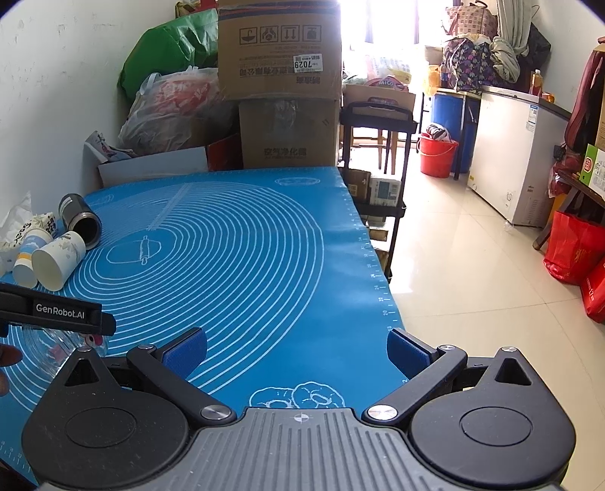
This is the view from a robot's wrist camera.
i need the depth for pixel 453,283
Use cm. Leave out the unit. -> 101.0
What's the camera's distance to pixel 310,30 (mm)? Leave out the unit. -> 417
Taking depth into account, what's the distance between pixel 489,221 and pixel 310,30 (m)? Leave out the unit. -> 1.534
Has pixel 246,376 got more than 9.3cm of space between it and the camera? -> yes
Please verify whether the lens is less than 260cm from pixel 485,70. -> yes
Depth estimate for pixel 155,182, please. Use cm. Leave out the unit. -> 61.0
